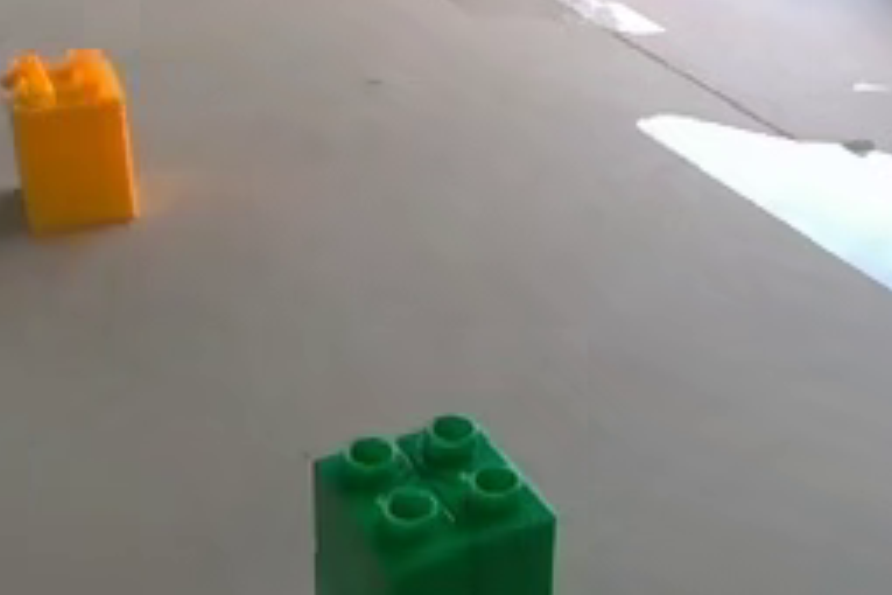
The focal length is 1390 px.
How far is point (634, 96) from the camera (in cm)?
45.3
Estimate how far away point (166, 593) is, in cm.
26.1
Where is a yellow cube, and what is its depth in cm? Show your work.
Position in the image: (71, 117)
Edges: (60, 63), (85, 225)
Span in the image = √((85 − 60)² + (225 − 63)²) = 164 px
True span ≈ 4.5 cm
Distance from the camera = focal length × true span ÷ span in the image = 1390 × 4.5 ÷ 164 = 38.1 cm
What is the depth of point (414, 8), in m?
0.536
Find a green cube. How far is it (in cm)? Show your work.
Position in the image: (439, 537)
Edges: (316, 574), (550, 574)
Span in the image = 550 − 316 = 234 px
True span ≈ 4.0 cm
Distance from the camera = focal length × true span ÷ span in the image = 1390 × 4.0 ÷ 234 = 23.8 cm
